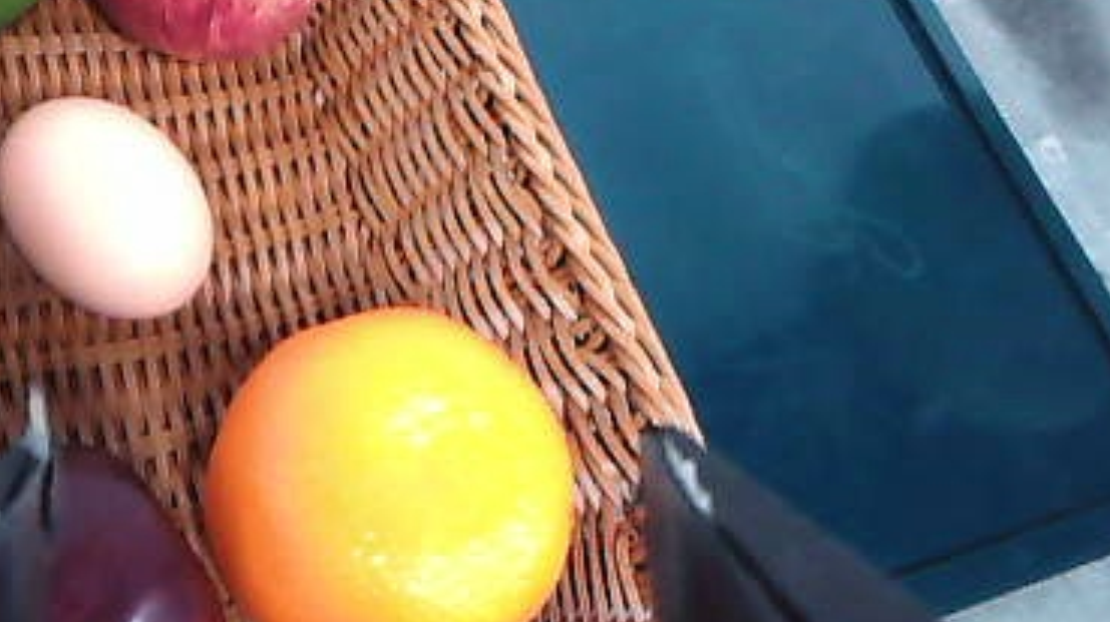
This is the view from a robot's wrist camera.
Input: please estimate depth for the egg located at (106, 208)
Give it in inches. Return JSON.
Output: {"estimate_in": 12}
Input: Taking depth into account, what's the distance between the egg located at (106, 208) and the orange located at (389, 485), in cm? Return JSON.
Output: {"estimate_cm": 9}
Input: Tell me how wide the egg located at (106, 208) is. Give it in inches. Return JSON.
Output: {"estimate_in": 2}
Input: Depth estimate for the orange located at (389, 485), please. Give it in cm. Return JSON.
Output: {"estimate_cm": 27}
